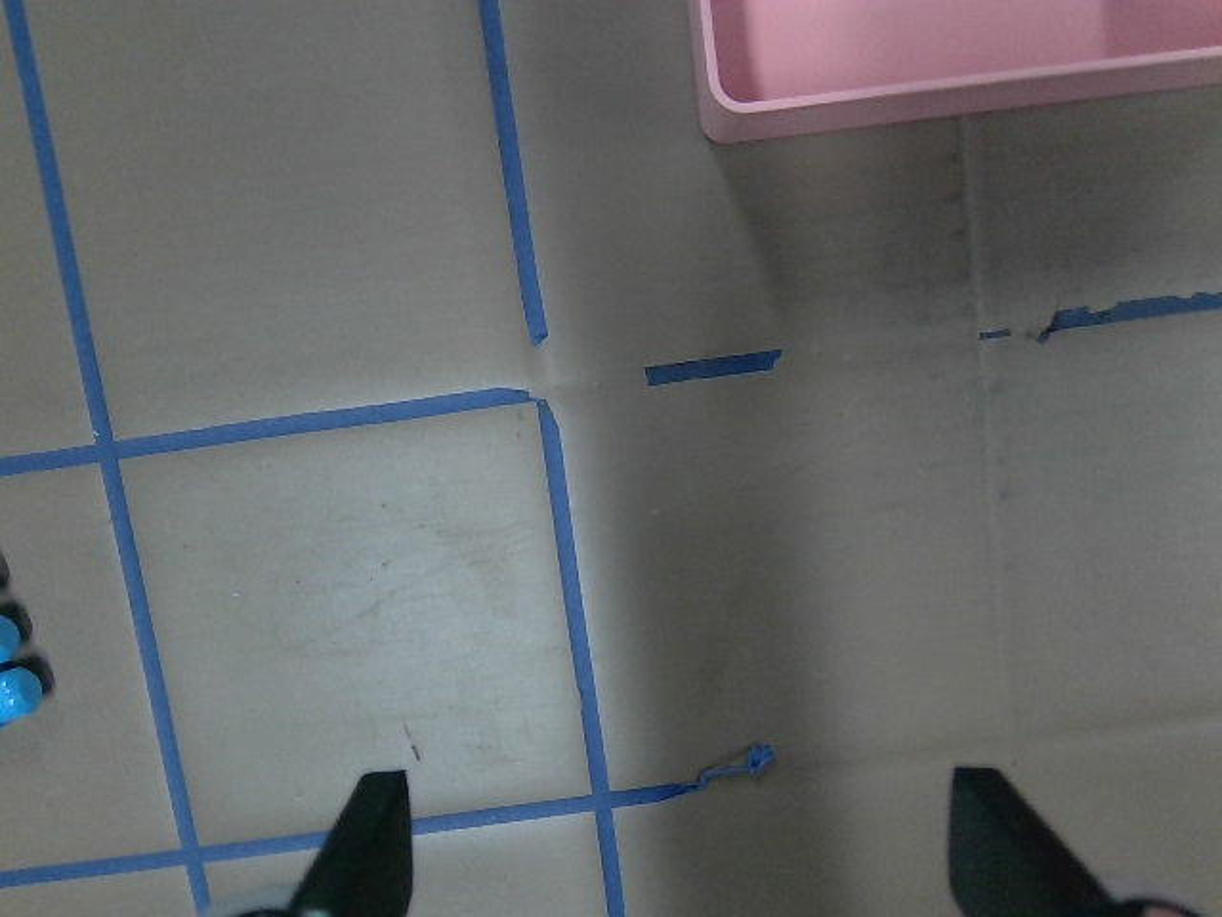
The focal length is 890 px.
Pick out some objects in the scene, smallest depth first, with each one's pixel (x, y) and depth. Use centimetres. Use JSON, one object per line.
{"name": "pink plastic bin", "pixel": [766, 69], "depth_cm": 45.8}
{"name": "blue and black object", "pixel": [25, 682], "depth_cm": 47.8}

